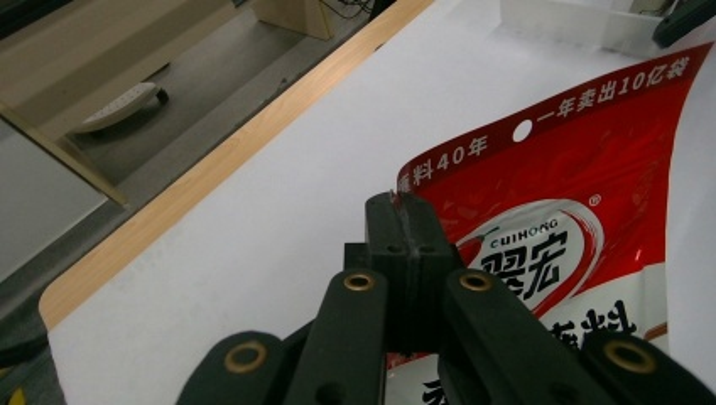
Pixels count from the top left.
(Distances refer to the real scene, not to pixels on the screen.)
- Quick check: how far is the point at (157, 144) from the point at (193, 113)? Reply in plain English.
- Approximately 0.20 m.
- Quick check: how far is the point at (161, 292) from the point at (63, 356)? Reply in plain English.
- Approximately 0.10 m.
- Quick check: how far is the point at (108, 221) from the point at (255, 108)? Reply in plain English.
- Approximately 0.70 m.
